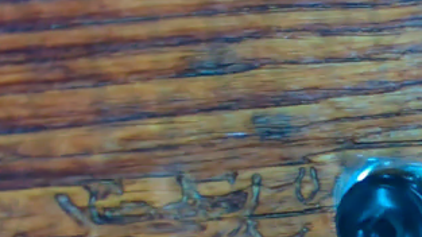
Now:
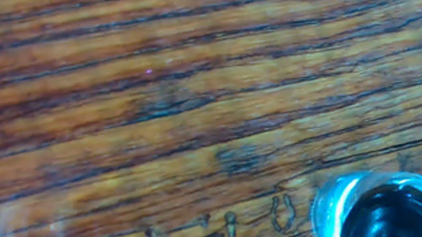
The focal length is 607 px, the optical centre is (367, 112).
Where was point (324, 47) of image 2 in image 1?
[373, 32]
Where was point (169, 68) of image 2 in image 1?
[221, 31]
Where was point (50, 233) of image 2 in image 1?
[93, 163]
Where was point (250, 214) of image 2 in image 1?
[275, 180]
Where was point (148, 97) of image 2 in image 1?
[199, 56]
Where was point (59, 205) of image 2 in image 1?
[105, 140]
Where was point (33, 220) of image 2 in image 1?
[80, 148]
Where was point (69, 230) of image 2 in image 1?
[110, 164]
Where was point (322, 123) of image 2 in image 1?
[360, 105]
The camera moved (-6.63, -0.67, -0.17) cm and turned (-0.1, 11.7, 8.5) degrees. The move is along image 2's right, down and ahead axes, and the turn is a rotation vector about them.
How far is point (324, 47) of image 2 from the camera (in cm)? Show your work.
Same point in image 1: (373, 32)
Lens distortion: small
Without the rotation = (373, 32) rotated by (0.1, -11.7, -8.5) degrees = (236, 39)
Disparity in x = 236 - 324 = -88 px
Pixels from centre = 236 - 367 = -131 px
Depth = (focal length · move right - pixels from centre · move ahead) / disparity = (607 · (-6.63) - (-131) · (-0.17)) / (-88) = (-4024.41 - 22.27) / (-88) = -4046.68 / (-88) = 46.0 cm
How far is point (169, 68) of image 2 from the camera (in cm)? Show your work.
Same point in image 1: (221, 31)
Lens distortion: small
Without the rotation = (221, 31) rotated by (0.1, -11.7, -8.5) degrees = (70, 58)
Disparity in x = 70 - 169 = -99 px
Pixels from centre = 70 - 367 = -297 px
Depth = (focal length · move right - pixels from centre · move ahead) / disparity = (607 · (-6.63) - (-297) · (-0.17)) / (-99) = (-4024.41 - 50.49) / (-99) = -4074.9 / (-99) = 41.2 cm
